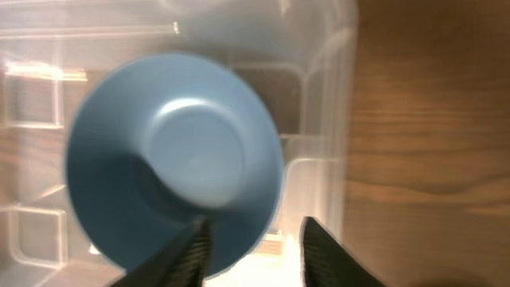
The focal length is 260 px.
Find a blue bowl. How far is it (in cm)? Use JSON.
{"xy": [174, 163], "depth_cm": 27.6}
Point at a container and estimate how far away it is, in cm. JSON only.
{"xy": [282, 41], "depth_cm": 25.5}
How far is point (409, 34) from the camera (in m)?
0.24
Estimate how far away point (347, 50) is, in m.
0.25
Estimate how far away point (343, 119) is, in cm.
25.1
